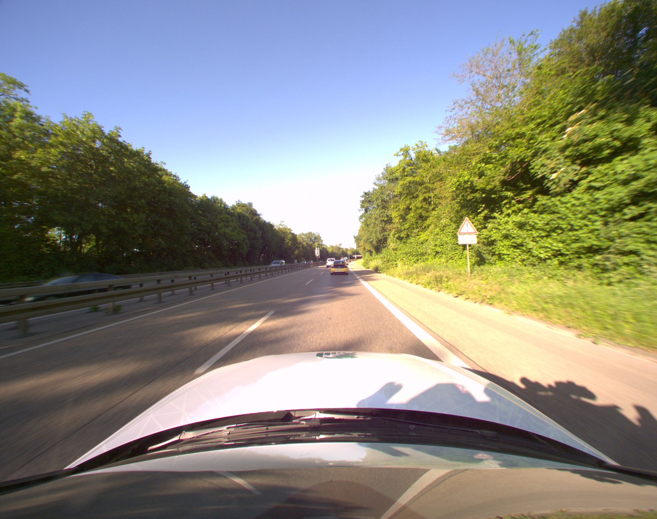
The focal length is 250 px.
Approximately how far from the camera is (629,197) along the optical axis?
7.14m

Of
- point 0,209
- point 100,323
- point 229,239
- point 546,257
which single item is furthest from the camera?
point 229,239

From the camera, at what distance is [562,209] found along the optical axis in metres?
8.67

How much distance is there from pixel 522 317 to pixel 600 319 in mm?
1749

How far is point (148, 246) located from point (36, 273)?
374 inches

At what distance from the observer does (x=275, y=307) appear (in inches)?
308

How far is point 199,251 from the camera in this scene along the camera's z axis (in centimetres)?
4031

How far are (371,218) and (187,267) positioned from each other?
98.5ft

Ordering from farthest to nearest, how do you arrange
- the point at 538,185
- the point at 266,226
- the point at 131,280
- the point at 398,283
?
the point at 266,226 > the point at 398,283 > the point at 538,185 > the point at 131,280

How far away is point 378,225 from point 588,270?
34856 mm

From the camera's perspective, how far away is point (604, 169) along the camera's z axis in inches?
298

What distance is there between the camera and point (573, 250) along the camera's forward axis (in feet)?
28.0

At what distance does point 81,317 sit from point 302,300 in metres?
6.75

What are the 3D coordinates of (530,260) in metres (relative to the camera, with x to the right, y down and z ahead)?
(8.22, 0.10, 10.23)

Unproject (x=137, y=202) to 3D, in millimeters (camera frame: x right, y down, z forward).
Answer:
(-17935, -4990, 22561)

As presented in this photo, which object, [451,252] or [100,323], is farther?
[451,252]

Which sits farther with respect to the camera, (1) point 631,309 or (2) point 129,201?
(2) point 129,201

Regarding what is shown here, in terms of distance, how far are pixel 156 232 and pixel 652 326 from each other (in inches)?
1370

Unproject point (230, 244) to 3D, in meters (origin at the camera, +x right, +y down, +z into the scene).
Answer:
(-18.57, -2.40, 44.62)

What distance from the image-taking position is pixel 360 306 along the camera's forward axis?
7.89 metres

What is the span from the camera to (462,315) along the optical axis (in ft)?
21.5

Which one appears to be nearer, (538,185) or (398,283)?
(538,185)

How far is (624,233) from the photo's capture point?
678 centimetres
